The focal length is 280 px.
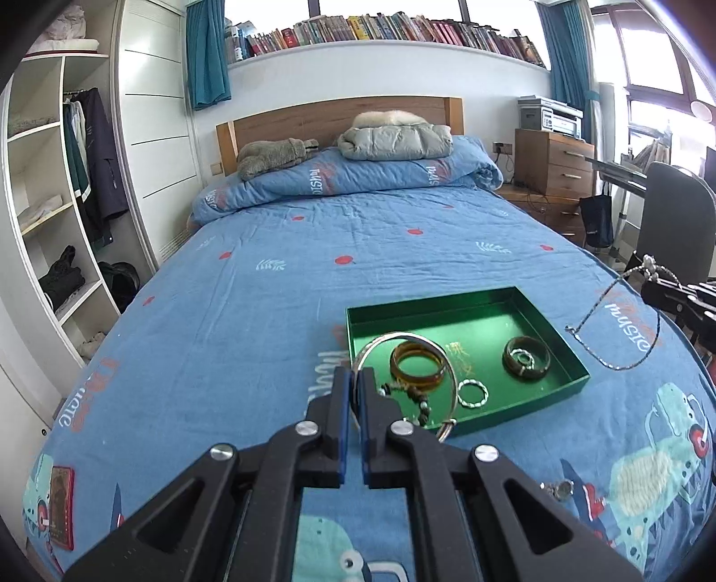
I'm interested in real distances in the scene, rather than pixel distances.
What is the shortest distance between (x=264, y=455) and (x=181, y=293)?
0.676 meters

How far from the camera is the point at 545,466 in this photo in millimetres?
200

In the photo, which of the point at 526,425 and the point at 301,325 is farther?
the point at 301,325

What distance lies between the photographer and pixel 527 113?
126.1cm

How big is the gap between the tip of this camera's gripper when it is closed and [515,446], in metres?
0.236

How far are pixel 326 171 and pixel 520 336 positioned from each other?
3.582ft

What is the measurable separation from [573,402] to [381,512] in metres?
0.269

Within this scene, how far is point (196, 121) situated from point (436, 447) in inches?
82.23

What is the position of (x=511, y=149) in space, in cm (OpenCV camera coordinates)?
(112.9, -109.4, 151.8)

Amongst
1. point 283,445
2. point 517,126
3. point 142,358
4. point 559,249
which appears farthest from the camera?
point 517,126

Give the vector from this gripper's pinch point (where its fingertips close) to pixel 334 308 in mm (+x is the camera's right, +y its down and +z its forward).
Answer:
(-35, -24, 345)

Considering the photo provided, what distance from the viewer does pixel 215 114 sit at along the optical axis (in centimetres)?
132.9

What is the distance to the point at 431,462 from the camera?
6.0 cm

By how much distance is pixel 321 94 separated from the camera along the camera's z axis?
132.5 centimetres

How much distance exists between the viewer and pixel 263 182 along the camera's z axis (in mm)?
1144

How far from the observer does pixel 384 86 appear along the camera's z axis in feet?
4.288

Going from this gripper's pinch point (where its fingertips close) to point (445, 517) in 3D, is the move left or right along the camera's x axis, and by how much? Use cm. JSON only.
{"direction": "right", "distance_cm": 1.9}

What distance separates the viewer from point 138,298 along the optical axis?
0.645m

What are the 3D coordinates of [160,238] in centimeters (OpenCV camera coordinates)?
(-102.6, -33.4, 116.7)

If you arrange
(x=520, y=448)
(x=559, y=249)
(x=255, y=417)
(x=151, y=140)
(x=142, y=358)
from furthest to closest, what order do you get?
(x=151, y=140), (x=559, y=249), (x=142, y=358), (x=255, y=417), (x=520, y=448)

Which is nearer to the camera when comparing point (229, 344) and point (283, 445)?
point (283, 445)

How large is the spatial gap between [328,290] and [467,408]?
1.103ft

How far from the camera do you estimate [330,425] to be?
0.077m

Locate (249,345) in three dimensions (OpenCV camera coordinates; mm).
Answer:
(-169, 70, 416)

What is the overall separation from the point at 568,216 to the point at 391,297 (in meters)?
1.746

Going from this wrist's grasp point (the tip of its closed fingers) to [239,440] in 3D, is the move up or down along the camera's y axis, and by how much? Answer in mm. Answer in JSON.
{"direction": "down", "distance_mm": 130}

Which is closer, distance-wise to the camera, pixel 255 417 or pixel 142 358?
pixel 255 417
